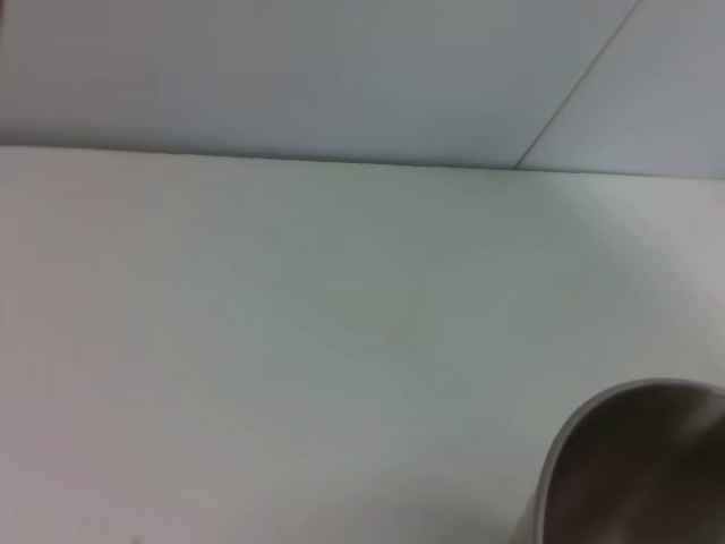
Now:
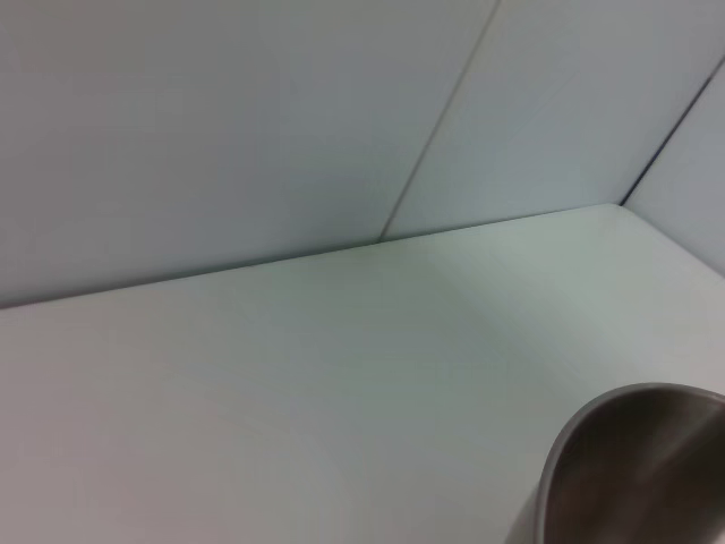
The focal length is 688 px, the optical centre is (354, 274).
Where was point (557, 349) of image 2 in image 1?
[665, 285]
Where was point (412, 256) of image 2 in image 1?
[542, 187]
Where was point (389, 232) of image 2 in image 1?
[524, 163]
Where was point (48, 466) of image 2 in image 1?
[274, 269]
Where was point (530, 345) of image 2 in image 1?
[641, 277]
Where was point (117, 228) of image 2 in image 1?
[324, 110]
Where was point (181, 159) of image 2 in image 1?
[385, 58]
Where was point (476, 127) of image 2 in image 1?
[621, 76]
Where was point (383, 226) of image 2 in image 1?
[521, 156]
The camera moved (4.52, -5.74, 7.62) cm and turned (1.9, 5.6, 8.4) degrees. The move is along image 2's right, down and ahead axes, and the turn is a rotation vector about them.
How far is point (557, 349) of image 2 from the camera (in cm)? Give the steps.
In image 1: (665, 285)
Lens distortion: small
With the camera's turn undone = (665, 285) rotated by (-1.9, -5.6, -8.4) degrees = (587, 268)
Shift in y = 268 − 349 = -81 px
Pixels from centre = 268 − 274 = -6 px
Depth = (focal length × move down − pixels from centre × move ahead) ÷ shift = (688 × (-5.74) − (-6) × 7.62) ÷ (-81) = (-3949.12 − (-45.72)) ÷ (-81) = -3903.4 ÷ (-81) = 48.2 cm
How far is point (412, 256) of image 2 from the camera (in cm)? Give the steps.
In image 1: (542, 187)
Lens distortion: small
With the camera's turn undone = (542, 187) rotated by (-1.9, -5.6, -8.4) degrees = (458, 191)
Shift in y = 191 − 256 = -65 px
Pixels from centre = 191 − 274 = -83 px
Depth = (focal length × move down − pixels from centre × move ahead) ÷ shift = (688 × (-5.74) − (-83) × 7.62) ÷ (-65) = (-3949.12 − (-632.46)) ÷ (-65) = -3316.66 ÷ (-65) = 51.0 cm
